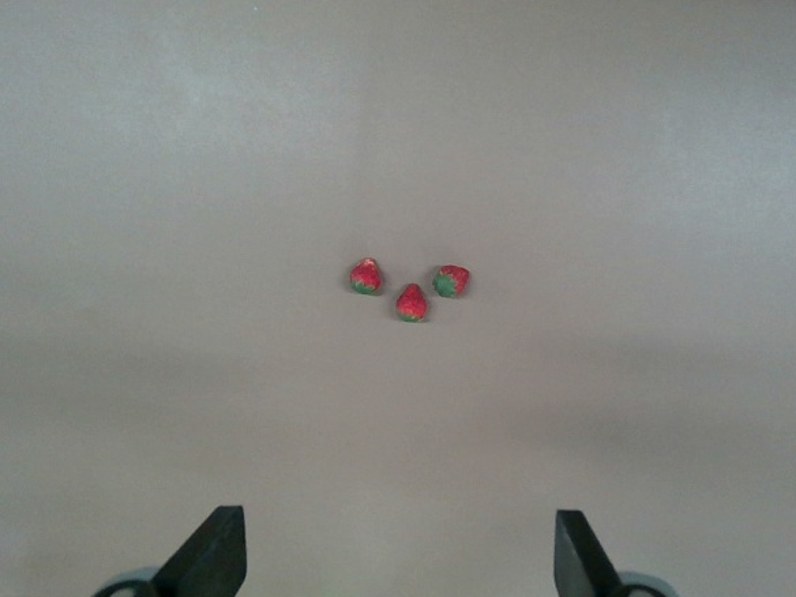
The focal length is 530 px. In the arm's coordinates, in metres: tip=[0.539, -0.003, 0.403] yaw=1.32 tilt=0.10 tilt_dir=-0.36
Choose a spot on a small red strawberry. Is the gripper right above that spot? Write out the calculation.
Small red strawberry: at (410, 303)
Spot straight below the gripper: (429, 302)
Offset right in the image ≈ -0.018 m
Offset up in the image ≈ 0.003 m
Image right, in the arm's axes = (cos(yaw), sin(yaw)) = (cos(1.32), sin(1.32)) = (0.248, 0.969)
Image up, in the arm's axes = (-sin(yaw), cos(yaw)) = (-0.969, 0.248)
Move = offset right × image right + offset up × image up = -0.018 × (0.248, 0.969) + 0.003 × (-0.969, 0.248) = (-0.007, -0.017) m
Goal = tip + move = (0.539, -0.003) + (-0.007, -0.017) = (0.532, -0.020) m
Distance to move = √((-0.007)² + (-0.017)²) = 0.018 m
Lined up (within 0.02 m)? 0.018 < 0.02, so yes
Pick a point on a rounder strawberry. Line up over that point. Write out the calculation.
Rounder strawberry: at (450, 280)
Spot straight below the gripper: (429, 302)
Offset right in the image ≈ 0.022 m
Offset up in the image ≈ 0.026 m
Image right, in the arm's axes = (cos(yaw), sin(yaw)) = (cos(1.32), sin(1.32)) = (0.248, 0.969)
Image up, in the arm's axes = (-sin(yaw), cos(yaw)) = (-0.969, 0.248)
Move = offset right × image right + offset up × image up = 0.022 × (0.248, 0.969) + 0.026 × (-0.969, 0.248) = (-0.020, 0.028) m
Goal = tip + move = (0.539, -0.003) + (-0.020, 0.028) = (0.519, 0.025) m
Distance to move = √((-0.020)² + 0.028²) = 0.034 m
Lined up already (within 0.02 m)? 0.034 ≥ 0.02, so no
